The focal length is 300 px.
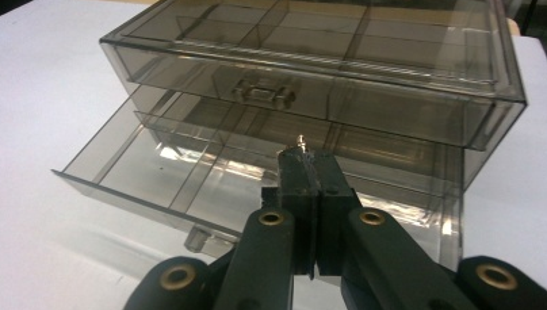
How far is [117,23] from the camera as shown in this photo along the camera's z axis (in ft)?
1.530

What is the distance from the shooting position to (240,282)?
5.3 cm

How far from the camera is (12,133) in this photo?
304mm

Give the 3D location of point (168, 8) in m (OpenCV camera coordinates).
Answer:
(-0.080, -0.112, 0.224)

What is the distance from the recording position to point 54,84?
1.185 ft

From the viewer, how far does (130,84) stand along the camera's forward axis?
0.700 ft

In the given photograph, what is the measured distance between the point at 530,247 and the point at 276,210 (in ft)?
0.644

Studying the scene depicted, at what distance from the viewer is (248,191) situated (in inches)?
8.91

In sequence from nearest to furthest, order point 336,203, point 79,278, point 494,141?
1. point 336,203
2. point 494,141
3. point 79,278

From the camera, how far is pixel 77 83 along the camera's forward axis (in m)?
0.358

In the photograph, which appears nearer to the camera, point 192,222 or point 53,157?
point 192,222

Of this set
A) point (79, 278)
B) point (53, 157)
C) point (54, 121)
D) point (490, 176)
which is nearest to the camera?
point (79, 278)

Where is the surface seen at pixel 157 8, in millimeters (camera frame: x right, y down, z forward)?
(-86, -109, 219)

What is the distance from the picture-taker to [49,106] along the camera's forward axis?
0.331 meters

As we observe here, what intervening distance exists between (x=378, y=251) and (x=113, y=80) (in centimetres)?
38.2

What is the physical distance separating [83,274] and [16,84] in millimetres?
310

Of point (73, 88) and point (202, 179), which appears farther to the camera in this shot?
point (73, 88)

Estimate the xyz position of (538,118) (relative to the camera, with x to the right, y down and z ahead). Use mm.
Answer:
(230, -32, 250)

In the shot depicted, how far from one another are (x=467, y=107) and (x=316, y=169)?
86 millimetres

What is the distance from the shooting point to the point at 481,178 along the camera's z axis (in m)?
0.217

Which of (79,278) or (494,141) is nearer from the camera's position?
(494,141)

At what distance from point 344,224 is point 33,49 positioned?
0.544 meters

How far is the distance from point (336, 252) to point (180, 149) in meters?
0.210
